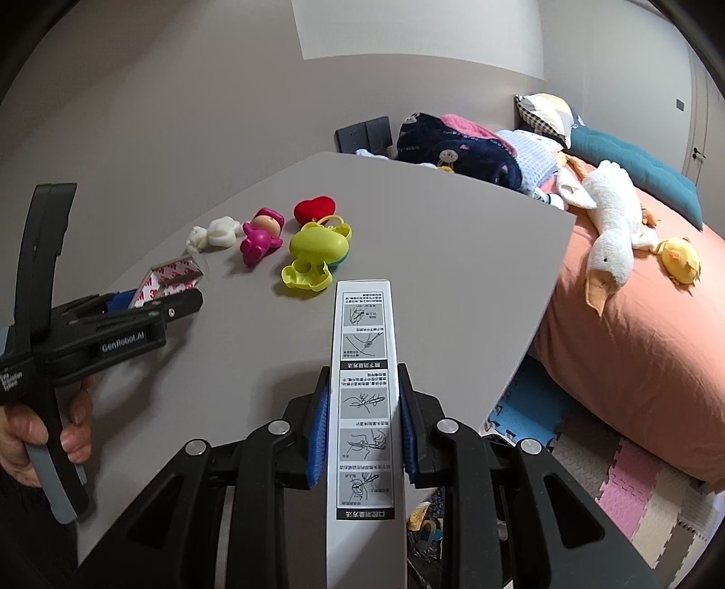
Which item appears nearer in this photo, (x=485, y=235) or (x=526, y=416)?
(x=485, y=235)

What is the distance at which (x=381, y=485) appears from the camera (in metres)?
0.07

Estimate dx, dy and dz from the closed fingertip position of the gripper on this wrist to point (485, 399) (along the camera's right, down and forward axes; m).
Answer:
(0.072, 0.021, 0.021)

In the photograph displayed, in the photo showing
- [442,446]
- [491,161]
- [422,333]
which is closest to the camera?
[442,446]

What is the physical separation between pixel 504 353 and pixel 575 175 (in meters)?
1.42

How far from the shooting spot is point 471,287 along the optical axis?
0.697ft

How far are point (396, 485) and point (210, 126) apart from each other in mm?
518

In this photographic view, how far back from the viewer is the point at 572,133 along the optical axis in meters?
1.10

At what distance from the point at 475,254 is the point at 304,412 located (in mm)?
211

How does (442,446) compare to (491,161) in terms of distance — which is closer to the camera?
(442,446)

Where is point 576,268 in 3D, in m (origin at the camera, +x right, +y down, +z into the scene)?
(0.566, -0.099, 0.579)

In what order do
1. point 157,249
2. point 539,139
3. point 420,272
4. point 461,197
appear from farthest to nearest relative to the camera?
point 539,139 → point 157,249 → point 461,197 → point 420,272

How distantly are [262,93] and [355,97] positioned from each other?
0.778 feet

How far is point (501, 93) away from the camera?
3.235 feet

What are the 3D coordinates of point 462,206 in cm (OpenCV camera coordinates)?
(11.6, -11.7, 29.9)

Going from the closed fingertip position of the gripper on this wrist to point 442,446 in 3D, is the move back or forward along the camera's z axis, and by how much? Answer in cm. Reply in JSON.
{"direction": "back", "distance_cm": 5.7}

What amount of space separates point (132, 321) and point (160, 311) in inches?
0.73

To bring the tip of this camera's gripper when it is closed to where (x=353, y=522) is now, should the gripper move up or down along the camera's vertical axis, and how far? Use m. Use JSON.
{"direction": "down", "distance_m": 0.031}

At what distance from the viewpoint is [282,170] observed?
0.49 metres

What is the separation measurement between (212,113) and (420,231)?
1.309ft

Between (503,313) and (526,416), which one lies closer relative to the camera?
(503,313)

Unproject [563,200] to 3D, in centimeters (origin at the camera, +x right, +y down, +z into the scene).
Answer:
(66.2, -34.9, 69.9)

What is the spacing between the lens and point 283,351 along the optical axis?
19.5cm

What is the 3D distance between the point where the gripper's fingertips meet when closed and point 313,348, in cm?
7.6

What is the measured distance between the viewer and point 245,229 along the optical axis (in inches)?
10.41

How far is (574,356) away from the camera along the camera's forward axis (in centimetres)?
64.1

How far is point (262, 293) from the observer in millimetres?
242
